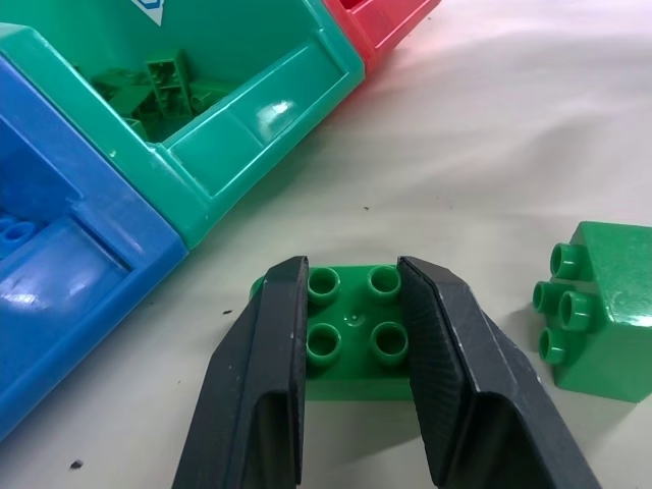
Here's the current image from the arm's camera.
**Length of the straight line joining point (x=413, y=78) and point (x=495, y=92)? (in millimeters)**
Straight line: 46 millimeters.

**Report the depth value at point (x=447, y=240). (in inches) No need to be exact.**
Its depth is about 5 inches.

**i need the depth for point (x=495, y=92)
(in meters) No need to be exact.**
0.21 meters or so.

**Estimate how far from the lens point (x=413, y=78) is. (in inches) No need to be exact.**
Maybe 9 inches.

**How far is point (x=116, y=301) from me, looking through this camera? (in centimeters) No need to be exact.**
Somewhere near 10 centimeters.

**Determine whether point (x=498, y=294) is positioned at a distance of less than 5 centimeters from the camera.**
No.

